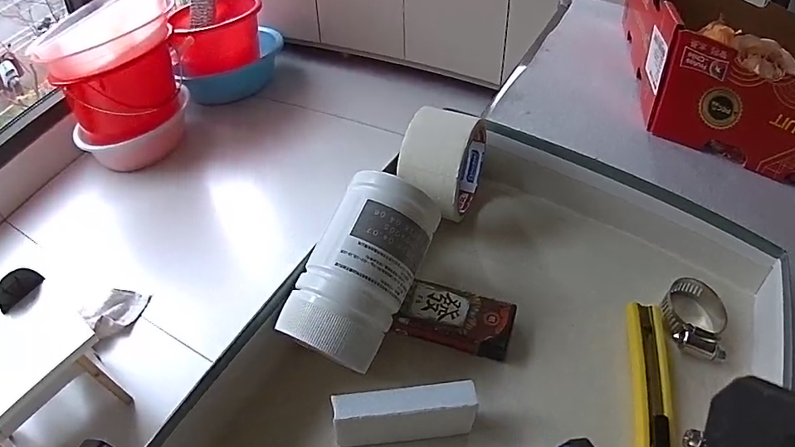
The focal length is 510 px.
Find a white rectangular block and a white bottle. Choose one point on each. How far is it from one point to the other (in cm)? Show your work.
White rectangular block: pixel (423, 412), depth ~ 16.4 cm
White bottle: pixel (363, 262), depth ~ 17.4 cm
Offset in the image plane ~ 5.4 cm
Depth offset = 17.4 - 16.4 = 1.0 cm
Straight-line distance = sqrt(offset in the image plane**2 + depth offset**2) = sqrt(5.4**2 + 1.0**2) = 5.5 cm
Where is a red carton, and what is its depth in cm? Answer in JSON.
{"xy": [681, 71], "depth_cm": 25.5}
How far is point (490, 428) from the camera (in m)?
0.18
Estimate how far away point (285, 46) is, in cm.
155.9
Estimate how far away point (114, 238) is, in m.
1.06
